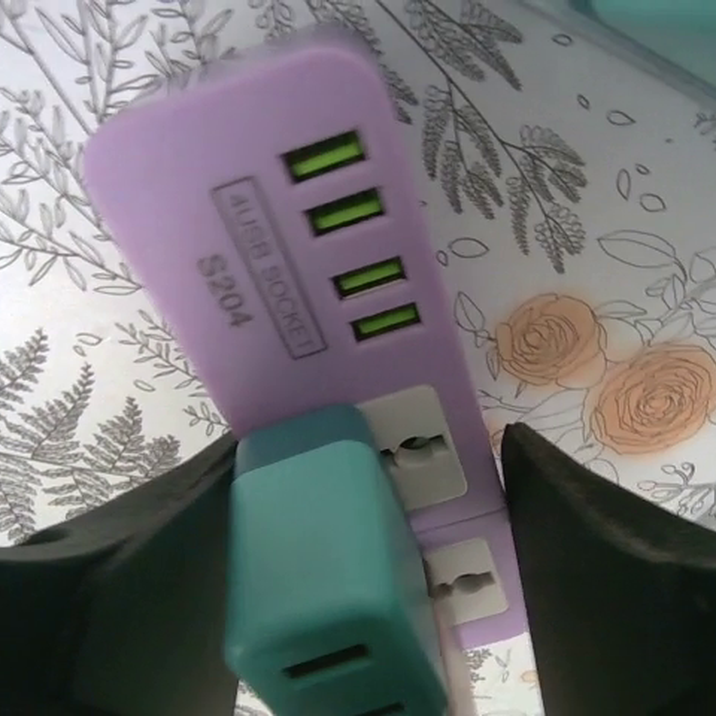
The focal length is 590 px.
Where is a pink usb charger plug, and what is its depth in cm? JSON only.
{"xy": [254, 193], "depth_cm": 8.9}
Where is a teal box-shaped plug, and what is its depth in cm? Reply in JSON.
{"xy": [330, 619], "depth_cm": 8.2}
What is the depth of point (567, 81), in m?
0.115
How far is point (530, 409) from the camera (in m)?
0.162
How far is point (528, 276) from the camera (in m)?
0.138
